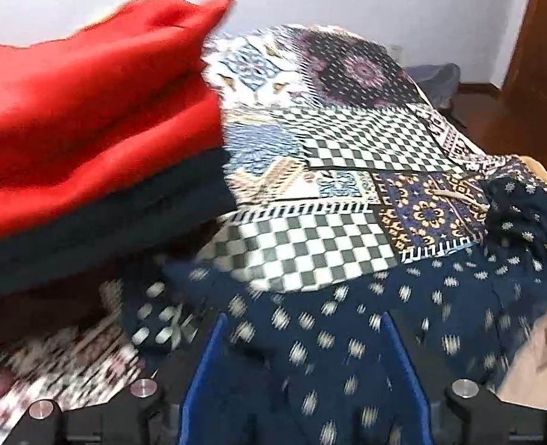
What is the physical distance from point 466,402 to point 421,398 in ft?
0.035

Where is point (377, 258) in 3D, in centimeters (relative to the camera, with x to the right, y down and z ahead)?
(9.3, 3.2, 31.7)

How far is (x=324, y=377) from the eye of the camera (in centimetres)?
21.3

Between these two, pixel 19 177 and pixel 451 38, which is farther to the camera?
pixel 451 38

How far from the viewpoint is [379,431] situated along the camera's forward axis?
0.181m

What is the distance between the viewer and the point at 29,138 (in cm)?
14.2

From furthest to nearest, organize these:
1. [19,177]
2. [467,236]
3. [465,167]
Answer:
[465,167] > [467,236] > [19,177]

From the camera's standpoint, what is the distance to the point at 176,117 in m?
0.179

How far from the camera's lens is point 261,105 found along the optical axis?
1.702 ft

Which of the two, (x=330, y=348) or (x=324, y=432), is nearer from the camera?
(x=324, y=432)

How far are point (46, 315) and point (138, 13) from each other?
0.215 metres

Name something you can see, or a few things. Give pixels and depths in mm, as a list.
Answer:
- patchwork bedspread [352,153]: 404 mm
- navy patterned garment [364,319]: 248 mm

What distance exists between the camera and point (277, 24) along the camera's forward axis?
1.254m

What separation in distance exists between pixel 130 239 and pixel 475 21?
2000 mm

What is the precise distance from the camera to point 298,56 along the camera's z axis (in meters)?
0.599

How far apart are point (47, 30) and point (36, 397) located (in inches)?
48.61

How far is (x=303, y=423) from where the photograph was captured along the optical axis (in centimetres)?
19.1

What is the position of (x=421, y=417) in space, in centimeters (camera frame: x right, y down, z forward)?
(3.1, 4.2, 6.6)
